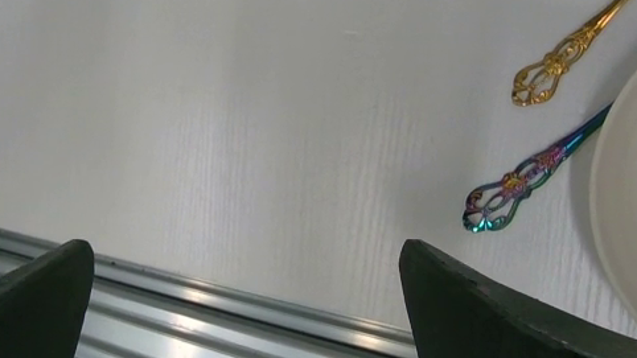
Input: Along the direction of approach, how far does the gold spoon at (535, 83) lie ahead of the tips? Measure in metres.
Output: approx. 0.130 m
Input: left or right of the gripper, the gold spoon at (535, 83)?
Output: right
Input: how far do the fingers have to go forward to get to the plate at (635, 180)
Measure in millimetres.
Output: approx. 77 mm
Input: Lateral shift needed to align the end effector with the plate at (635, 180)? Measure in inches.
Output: 7.4 in right
